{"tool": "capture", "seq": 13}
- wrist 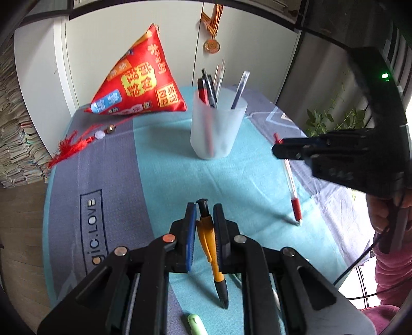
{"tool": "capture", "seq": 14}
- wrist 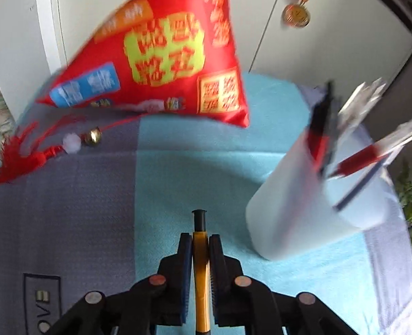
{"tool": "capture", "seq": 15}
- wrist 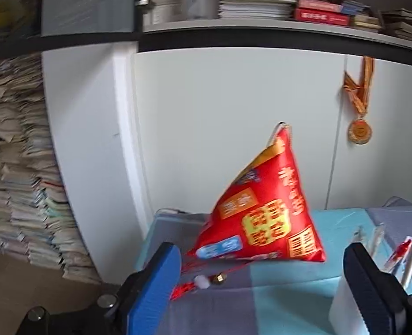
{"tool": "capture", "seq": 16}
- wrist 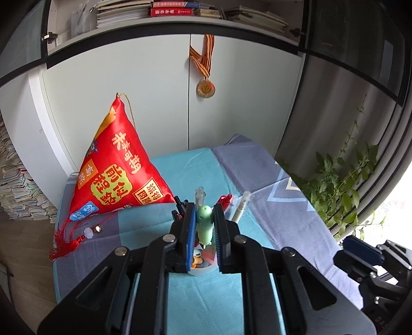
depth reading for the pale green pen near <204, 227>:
11.7 centimeters
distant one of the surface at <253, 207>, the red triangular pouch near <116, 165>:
The surface at <253, 207>
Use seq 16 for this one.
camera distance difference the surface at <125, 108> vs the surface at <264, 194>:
12.8 centimeters
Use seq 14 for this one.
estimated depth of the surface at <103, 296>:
6.1 centimeters
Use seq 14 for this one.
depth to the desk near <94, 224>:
14.5 centimeters
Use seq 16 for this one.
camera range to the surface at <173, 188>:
32.8 centimeters
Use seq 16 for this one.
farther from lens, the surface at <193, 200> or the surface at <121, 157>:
The surface at <193, 200>
